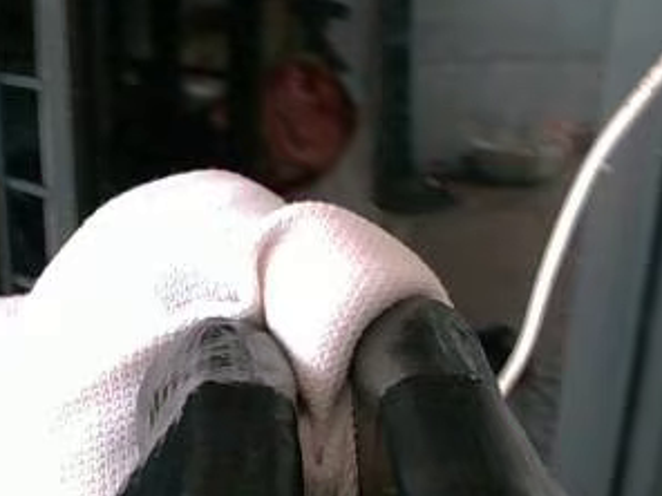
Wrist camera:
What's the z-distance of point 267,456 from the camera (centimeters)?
6.6 centimeters
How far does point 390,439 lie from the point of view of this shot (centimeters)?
7.0 centimeters
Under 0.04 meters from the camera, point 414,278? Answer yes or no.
no
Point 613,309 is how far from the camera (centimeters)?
68.1 centimeters
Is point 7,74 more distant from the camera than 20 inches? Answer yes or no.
yes
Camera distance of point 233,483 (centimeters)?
6.3 centimeters
